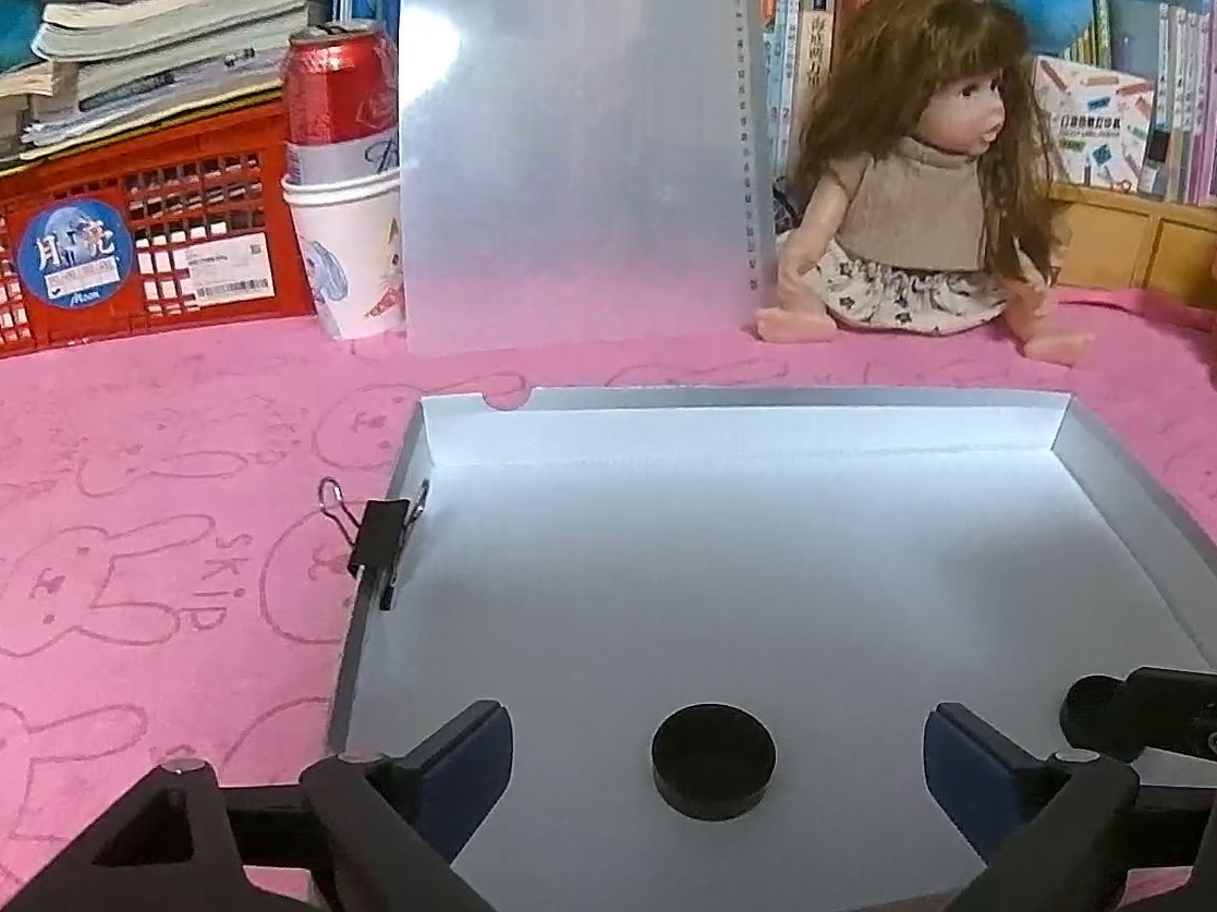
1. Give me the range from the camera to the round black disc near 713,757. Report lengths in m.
The depth is 0.217 meters.
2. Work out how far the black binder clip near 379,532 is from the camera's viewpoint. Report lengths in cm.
I'd estimate 24.4 centimeters.
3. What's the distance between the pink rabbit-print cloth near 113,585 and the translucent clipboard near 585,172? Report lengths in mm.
approx 334 millimeters
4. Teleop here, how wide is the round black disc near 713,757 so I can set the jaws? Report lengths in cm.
roughly 3.4 centimeters
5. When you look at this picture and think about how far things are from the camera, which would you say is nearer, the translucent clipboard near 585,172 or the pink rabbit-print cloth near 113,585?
the pink rabbit-print cloth
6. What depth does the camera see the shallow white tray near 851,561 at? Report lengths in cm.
I'd say 30.1 centimeters.
